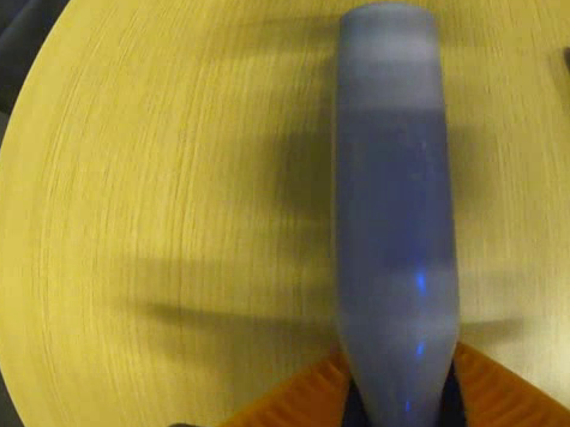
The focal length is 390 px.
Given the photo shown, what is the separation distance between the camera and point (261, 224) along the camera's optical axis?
168 millimetres

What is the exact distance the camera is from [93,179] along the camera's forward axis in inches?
8.12

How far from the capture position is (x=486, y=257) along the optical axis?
13.8cm

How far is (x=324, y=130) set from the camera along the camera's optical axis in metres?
0.166

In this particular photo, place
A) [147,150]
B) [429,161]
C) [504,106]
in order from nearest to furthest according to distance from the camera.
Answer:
[429,161] < [504,106] < [147,150]

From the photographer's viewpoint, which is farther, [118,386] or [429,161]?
[118,386]

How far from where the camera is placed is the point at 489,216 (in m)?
0.140

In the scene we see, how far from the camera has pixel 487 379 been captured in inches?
3.79

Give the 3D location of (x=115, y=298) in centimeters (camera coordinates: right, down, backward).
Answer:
(-9.4, 5.1, -18.9)

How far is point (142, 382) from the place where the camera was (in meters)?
0.178

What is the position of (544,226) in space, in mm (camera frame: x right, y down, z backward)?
(105, 8, -131)

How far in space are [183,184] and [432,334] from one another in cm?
13.7

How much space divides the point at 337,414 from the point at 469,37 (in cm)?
18.8

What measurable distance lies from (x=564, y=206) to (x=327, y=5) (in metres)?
0.168

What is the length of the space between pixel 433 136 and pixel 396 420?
0.320ft

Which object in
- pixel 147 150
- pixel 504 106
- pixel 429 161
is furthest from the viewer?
pixel 147 150

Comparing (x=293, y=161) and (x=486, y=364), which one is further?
(x=293, y=161)

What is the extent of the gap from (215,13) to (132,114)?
82 millimetres

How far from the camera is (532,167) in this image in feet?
0.444

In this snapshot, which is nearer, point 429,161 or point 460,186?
point 429,161

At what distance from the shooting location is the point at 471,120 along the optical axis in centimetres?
14.7

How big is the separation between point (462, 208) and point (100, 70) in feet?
0.794

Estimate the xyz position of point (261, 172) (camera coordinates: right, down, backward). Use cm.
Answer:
(-1.1, -2.1, -17.2)
